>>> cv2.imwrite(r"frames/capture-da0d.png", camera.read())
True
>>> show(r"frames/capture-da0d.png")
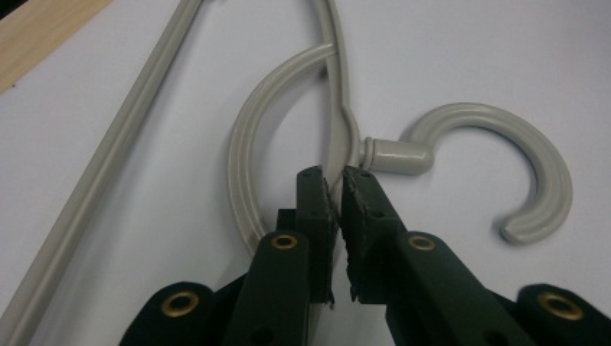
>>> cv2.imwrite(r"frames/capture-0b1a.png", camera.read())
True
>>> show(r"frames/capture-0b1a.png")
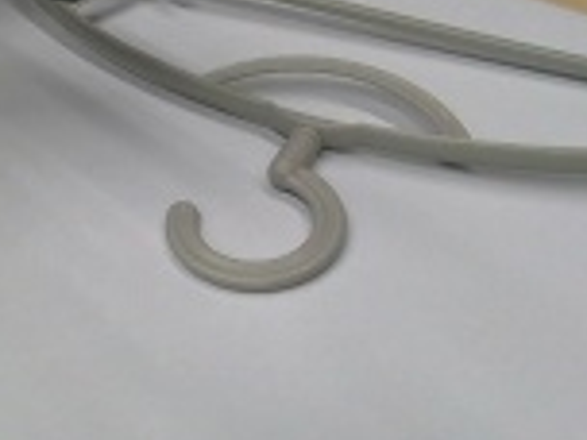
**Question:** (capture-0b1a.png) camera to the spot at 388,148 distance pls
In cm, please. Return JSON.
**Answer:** {"estimate_cm": 34.3}

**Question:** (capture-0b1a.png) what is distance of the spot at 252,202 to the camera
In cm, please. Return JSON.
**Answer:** {"estimate_cm": 32.2}

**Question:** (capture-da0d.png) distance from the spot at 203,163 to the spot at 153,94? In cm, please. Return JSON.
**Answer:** {"estimate_cm": 5.2}

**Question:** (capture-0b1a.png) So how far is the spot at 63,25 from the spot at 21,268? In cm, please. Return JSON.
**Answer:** {"estimate_cm": 17.4}

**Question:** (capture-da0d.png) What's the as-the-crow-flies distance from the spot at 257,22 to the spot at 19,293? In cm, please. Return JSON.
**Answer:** {"estimate_cm": 16.7}

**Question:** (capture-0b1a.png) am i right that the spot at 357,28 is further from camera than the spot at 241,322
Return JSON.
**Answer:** {"estimate": true}

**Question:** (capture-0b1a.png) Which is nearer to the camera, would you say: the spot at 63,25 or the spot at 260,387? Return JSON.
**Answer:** {"estimate": "spot at 260,387"}

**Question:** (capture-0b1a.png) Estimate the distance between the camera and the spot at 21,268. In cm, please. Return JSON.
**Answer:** {"estimate_cm": 29.3}

